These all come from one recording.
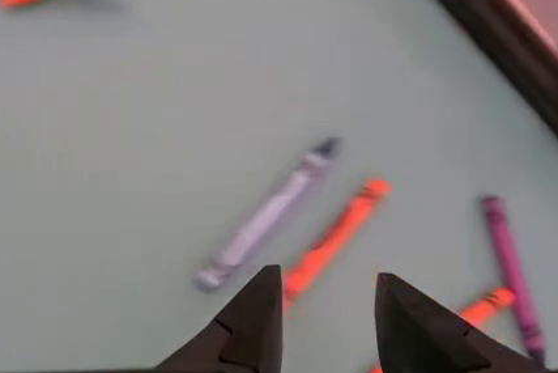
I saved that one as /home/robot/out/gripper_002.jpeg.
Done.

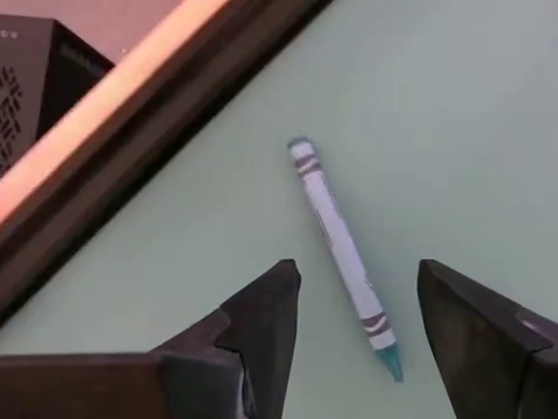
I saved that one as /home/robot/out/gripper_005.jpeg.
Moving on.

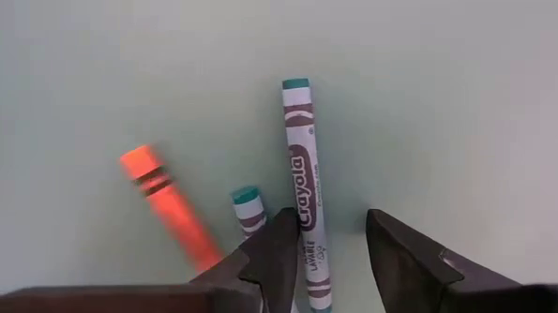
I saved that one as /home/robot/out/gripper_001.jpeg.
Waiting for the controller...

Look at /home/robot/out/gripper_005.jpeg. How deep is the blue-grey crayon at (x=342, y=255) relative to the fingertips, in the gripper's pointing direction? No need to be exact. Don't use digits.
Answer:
three centimetres
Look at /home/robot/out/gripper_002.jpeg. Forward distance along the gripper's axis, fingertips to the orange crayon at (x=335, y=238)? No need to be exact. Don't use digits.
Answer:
nine centimetres
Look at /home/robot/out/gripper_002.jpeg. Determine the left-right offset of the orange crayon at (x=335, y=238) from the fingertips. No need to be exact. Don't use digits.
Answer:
one centimetre to the right
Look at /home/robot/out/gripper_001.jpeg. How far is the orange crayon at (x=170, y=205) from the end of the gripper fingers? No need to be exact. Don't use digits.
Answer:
six centimetres
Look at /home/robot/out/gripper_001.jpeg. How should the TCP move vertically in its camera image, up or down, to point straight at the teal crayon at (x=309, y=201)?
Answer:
up
